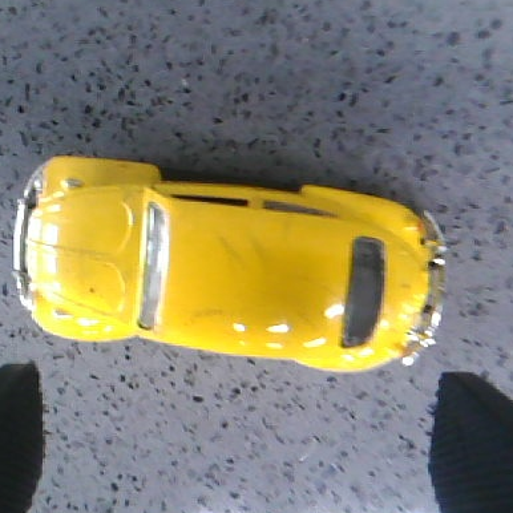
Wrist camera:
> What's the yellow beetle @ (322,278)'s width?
The real-world width of the yellow beetle @ (322,278) is close to 4.0 cm.
